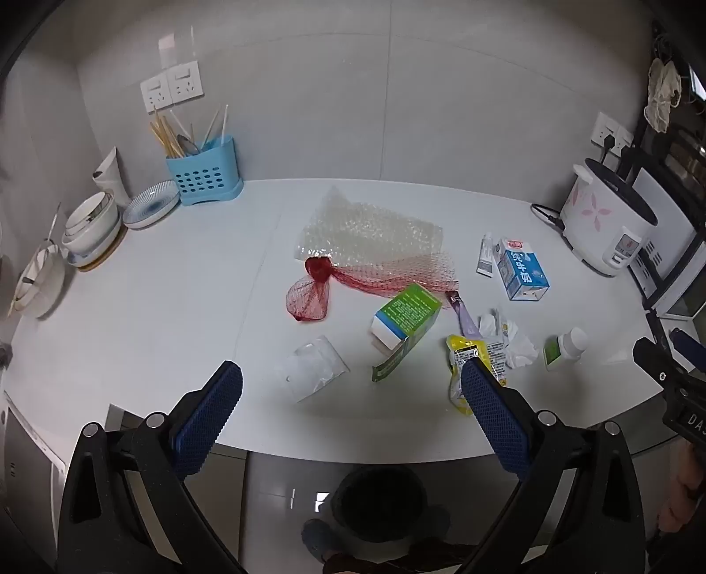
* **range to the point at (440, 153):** 52.1 cm
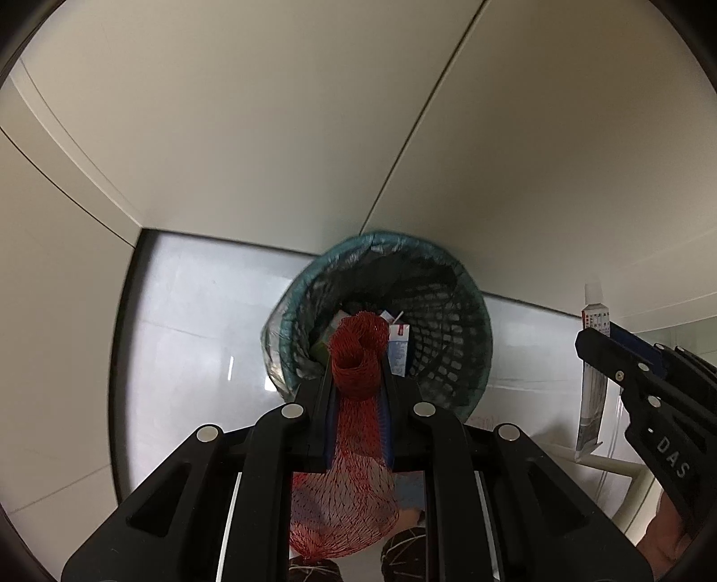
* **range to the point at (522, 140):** 15.7 cm
